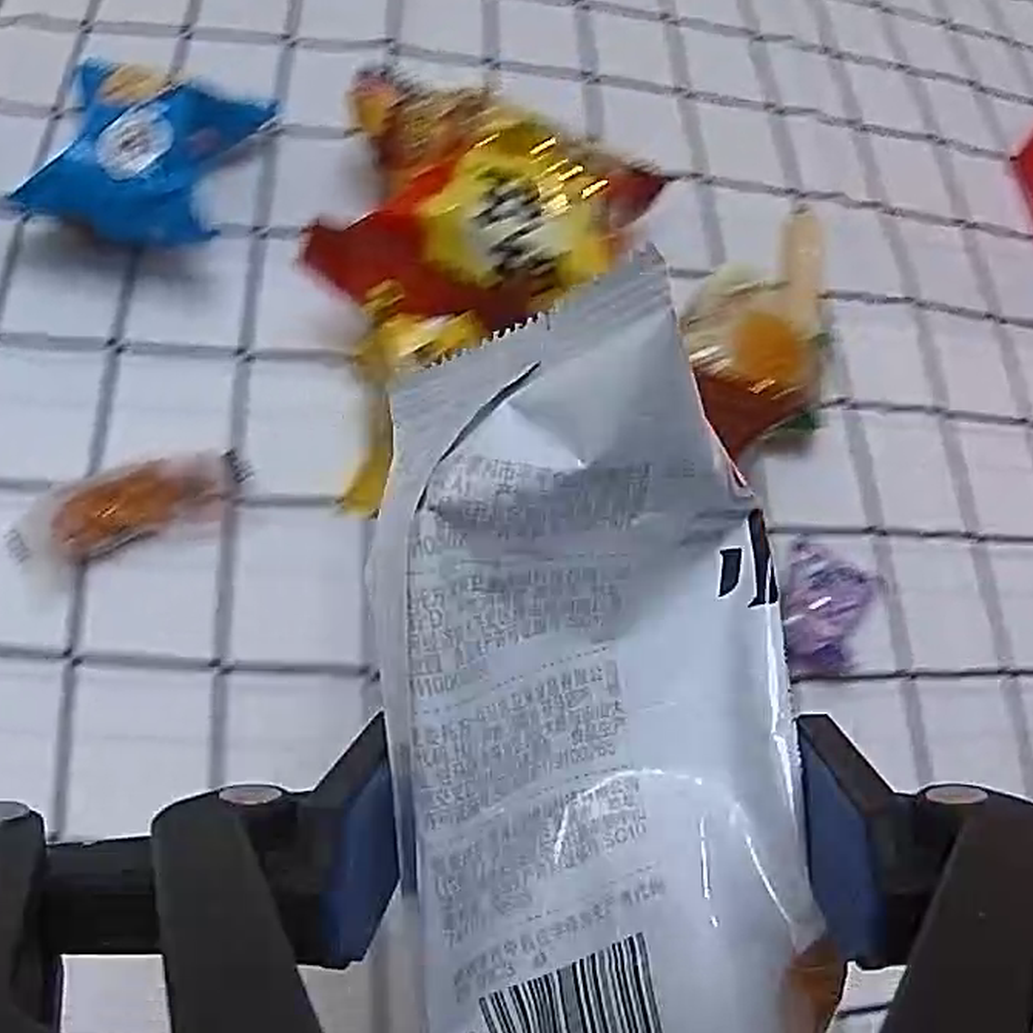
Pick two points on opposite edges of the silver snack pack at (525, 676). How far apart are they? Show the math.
Physical size ≈ 4.7 cm
Edge pixels: (382, 694), (782, 644)
Size in the image = √((782 - 382)² + (694 - 644)²) = 403 px
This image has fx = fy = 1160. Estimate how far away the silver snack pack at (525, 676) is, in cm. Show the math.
Depth = focal length · physical size / size in the image = 1160 · 4.7 / 403 = 13.5 cm
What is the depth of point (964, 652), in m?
0.33
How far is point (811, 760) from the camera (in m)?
0.13
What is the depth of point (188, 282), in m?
0.32
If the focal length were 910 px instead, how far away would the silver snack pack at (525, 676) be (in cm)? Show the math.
Depth = focal length · physical size / size in the image = 910 · 4.7 / 403 = 10.6 cm
